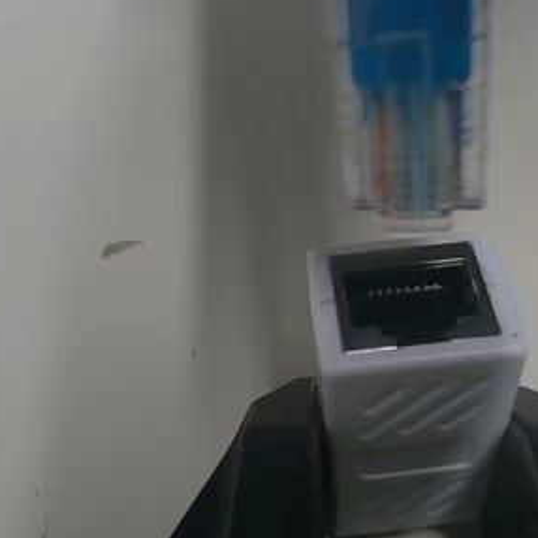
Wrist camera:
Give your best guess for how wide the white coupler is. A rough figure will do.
around 2 centimetres
